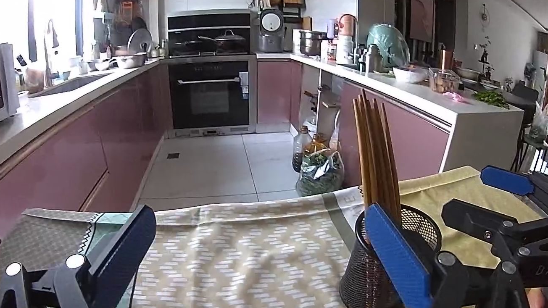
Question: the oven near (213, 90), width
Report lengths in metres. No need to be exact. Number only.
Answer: 0.82

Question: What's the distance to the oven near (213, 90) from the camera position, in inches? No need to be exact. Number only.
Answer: 95

